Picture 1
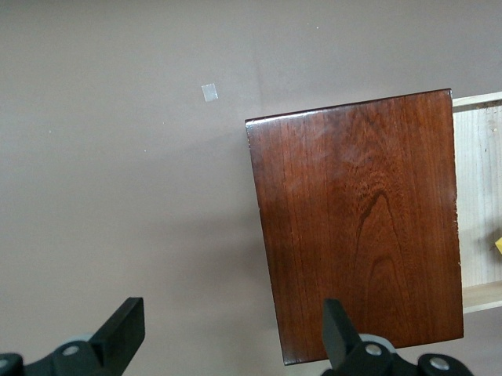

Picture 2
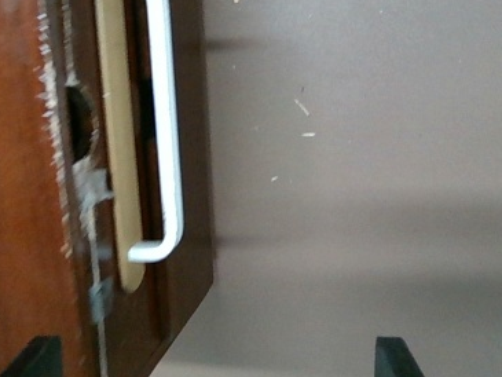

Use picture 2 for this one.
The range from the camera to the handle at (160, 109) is 290 mm.
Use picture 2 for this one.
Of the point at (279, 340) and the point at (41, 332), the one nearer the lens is the point at (41, 332).
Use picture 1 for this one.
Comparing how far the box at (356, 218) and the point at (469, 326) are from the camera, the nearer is the box at (356, 218).
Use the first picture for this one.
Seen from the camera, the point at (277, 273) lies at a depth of 400 mm.
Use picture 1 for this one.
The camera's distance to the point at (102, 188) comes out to 592 mm.
